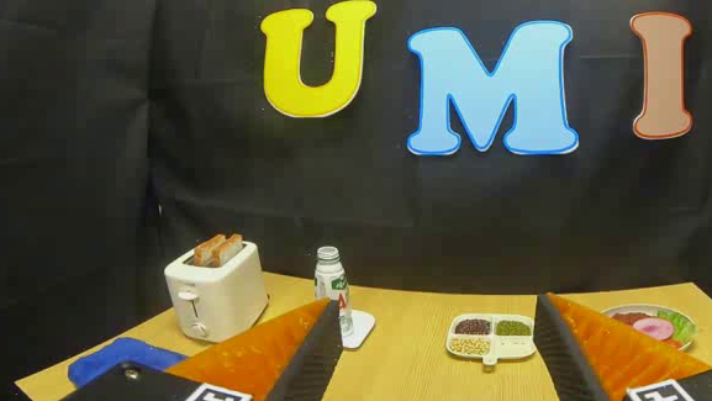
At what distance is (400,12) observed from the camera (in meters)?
0.838

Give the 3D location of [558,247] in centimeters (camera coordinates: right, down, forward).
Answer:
(44.1, 13.3, 81.7)

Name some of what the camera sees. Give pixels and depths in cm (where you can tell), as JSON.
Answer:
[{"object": "small bottle", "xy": [332, 281], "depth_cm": 72.1}, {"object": "blue cloth", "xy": [120, 358]}, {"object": "table", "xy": [399, 388], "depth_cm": 58.0}, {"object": "divided dish", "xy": [494, 338], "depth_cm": 67.6}, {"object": "toaster", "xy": [215, 289], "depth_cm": 66.9}]

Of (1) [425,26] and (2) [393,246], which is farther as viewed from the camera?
(2) [393,246]

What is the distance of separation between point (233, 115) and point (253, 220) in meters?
0.333

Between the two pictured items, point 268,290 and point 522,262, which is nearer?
point 522,262

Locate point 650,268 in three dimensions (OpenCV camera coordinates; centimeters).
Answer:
(66.0, 21.0, 74.4)

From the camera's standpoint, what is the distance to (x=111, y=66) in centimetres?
110.0

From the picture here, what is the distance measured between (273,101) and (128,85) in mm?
599

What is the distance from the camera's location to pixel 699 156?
646 mm

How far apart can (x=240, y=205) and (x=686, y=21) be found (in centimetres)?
126.3

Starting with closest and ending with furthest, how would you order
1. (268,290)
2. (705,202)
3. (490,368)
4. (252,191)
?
(490,368), (705,202), (268,290), (252,191)

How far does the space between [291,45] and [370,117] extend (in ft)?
1.033

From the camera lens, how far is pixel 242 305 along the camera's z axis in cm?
74.4

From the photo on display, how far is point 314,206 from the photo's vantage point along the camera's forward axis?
1.024 m

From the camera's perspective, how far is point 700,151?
64.3cm

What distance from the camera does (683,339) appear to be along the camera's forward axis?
49.3cm

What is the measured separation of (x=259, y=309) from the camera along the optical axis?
83.4cm
